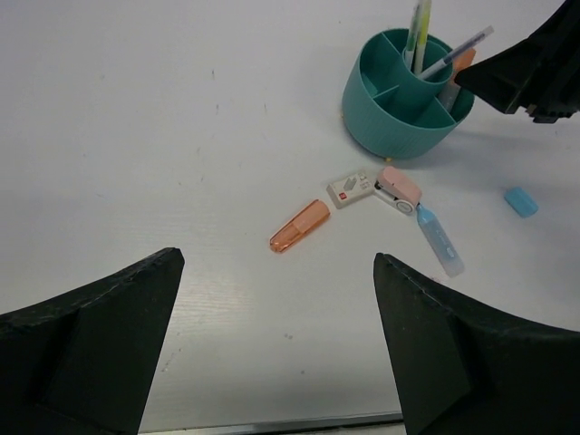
How big is the gap between the gripper tips and the white eraser at (349, 189)?
Answer:
About 31.0 centimetres from the white eraser at (349, 189).
